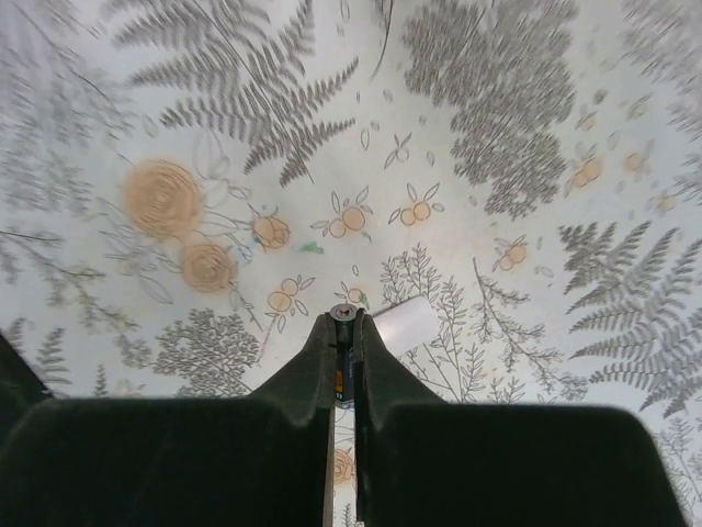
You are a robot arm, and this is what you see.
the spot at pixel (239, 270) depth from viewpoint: 23 cm
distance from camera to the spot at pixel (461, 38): 21 cm
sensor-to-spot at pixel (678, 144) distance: 23 cm
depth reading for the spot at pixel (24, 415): 24 cm
